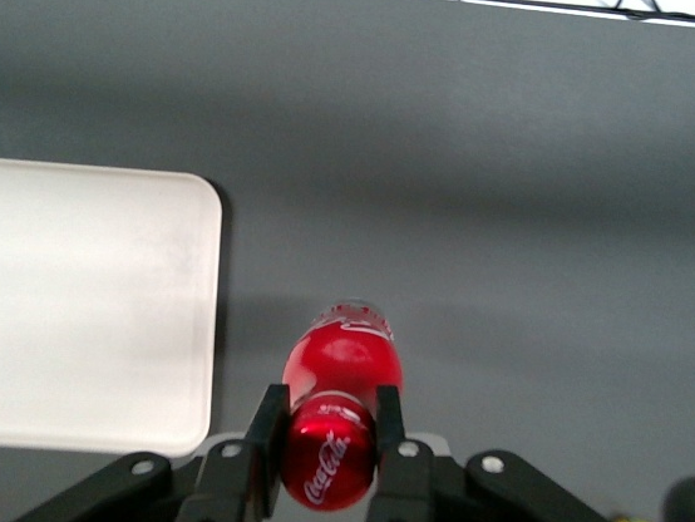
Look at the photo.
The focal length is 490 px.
- the coke bottle located at (344, 351) vs the point at (198, 163) farther: the point at (198, 163)
- the point at (388, 236) farther than the point at (307, 403) by: 31 cm
- estimated depth of the pale tray located at (75, 309): 46 cm
